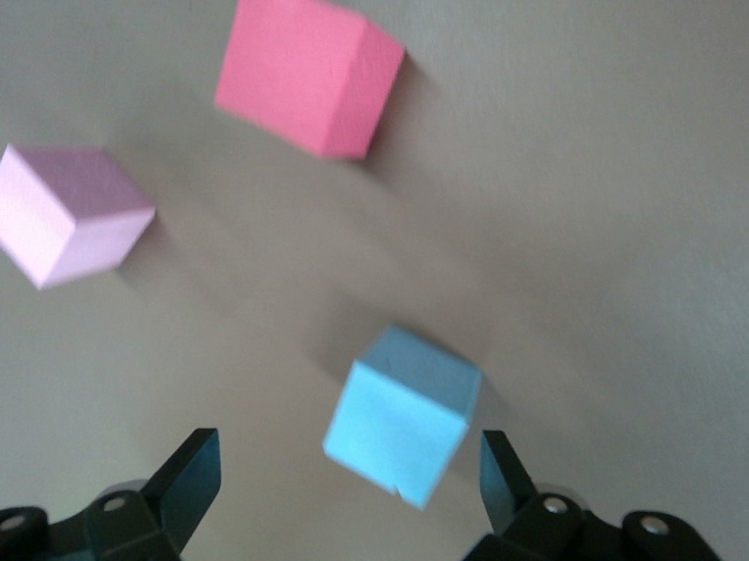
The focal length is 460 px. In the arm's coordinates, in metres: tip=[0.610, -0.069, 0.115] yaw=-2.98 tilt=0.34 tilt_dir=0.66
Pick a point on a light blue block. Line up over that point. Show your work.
Light blue block: pixel (402, 420)
Spot straight below the gripper: (400, 372)
Gap right in the picture ≈ 0.004 m
Gap up in the picture ≈ -0.021 m
Picture right, in the arm's axes = (cos(yaw), sin(yaw)) = (cos(-2.98), sin(-2.98)) = (-0.987, -0.161)
Picture up, in the arm's axes = (-sin(yaw), cos(yaw)) = (0.161, -0.987)
Move = gap right * picture right + gap up * picture up = 0.004 * (-0.987, -0.161) + (-0.021) * (0.161, -0.987) = (-0.007, 0.020) m
New position = tip + move = (0.610, -0.069) + (-0.007, 0.020) = (0.603, -0.049) m
Distance to move = sqrt((-0.007)^2 + 0.020^2) = 0.021 m
Lined up already (within 0.02 m)? 0.021 >= 0.02, so no
